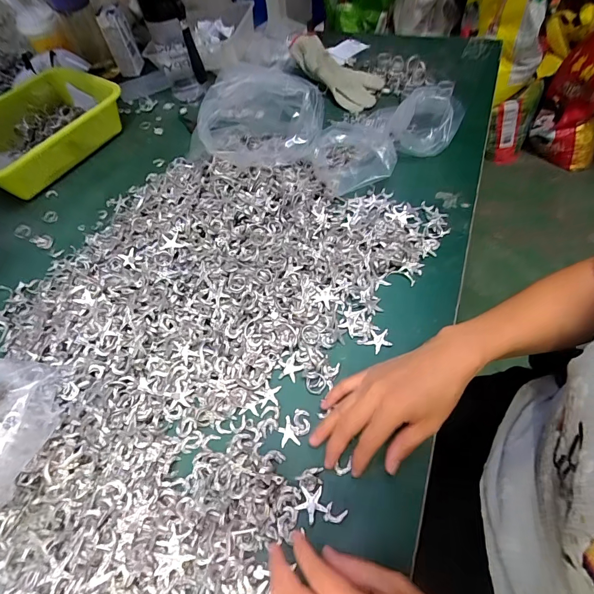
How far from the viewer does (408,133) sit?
1.941ft

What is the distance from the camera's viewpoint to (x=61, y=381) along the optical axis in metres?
0.380

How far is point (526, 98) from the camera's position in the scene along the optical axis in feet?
4.823

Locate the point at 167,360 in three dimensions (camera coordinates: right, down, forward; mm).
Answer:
(-138, 67, 392)

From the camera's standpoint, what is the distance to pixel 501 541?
0.367 m

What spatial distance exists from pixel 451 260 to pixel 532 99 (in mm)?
1479

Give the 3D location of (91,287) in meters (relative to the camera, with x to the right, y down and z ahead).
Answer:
(-0.240, -0.011, 0.428)

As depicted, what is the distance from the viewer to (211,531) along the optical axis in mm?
316

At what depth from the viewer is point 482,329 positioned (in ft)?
1.107

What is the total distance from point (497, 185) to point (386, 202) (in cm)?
123.0

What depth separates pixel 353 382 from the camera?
35.1 centimetres

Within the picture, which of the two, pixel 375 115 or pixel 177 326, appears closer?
pixel 177 326

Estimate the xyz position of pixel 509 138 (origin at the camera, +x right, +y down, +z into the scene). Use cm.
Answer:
(89.5, -66.9, 154.8)

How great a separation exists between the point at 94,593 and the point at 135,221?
397 mm

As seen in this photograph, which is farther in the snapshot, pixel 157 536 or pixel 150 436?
pixel 150 436

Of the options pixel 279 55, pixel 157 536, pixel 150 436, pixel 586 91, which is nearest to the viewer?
pixel 157 536

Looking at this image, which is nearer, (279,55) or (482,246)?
(279,55)

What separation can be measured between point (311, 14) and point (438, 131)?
160.9cm

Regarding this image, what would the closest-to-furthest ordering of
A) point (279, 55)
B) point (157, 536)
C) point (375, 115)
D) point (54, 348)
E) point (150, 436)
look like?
point (157, 536) < point (150, 436) < point (54, 348) < point (375, 115) < point (279, 55)

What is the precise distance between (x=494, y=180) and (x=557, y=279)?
1.333m

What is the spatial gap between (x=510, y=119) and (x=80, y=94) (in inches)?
61.05

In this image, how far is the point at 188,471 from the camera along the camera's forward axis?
0.352m

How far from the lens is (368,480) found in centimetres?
33.2
